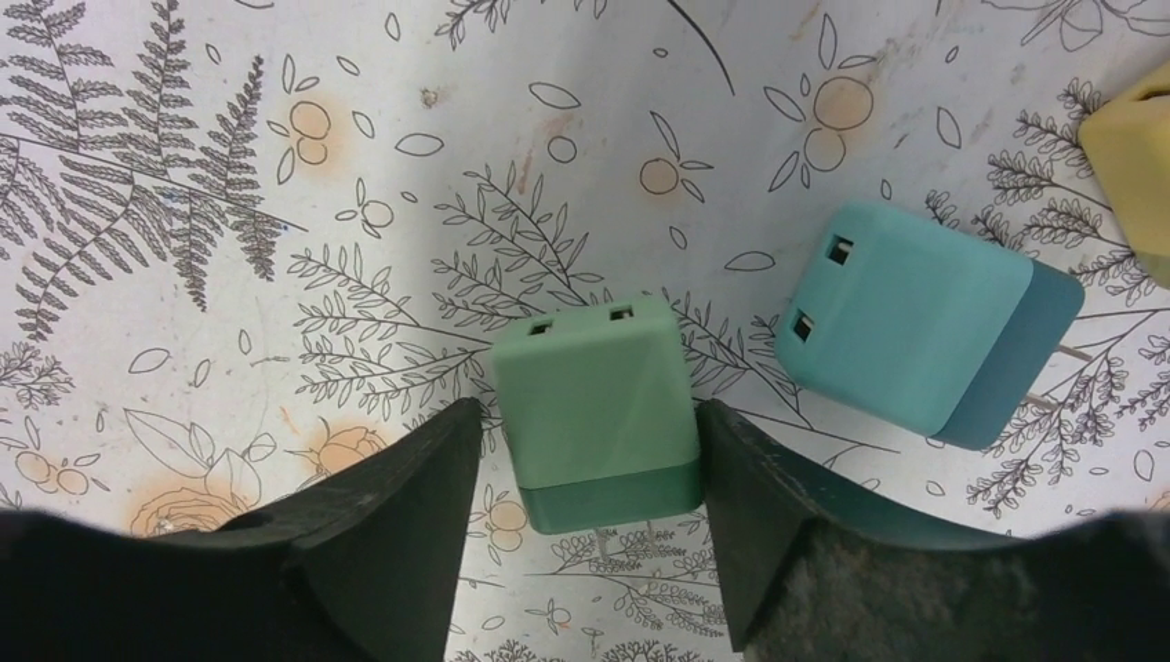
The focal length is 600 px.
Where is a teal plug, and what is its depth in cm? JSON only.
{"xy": [911, 324], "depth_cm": 11.7}
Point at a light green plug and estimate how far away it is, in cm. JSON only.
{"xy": [595, 414], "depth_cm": 13.0}
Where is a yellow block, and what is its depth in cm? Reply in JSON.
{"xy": [1138, 153], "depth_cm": 11.5}
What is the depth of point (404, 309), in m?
0.144
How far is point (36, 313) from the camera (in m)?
0.146
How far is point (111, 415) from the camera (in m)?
0.155
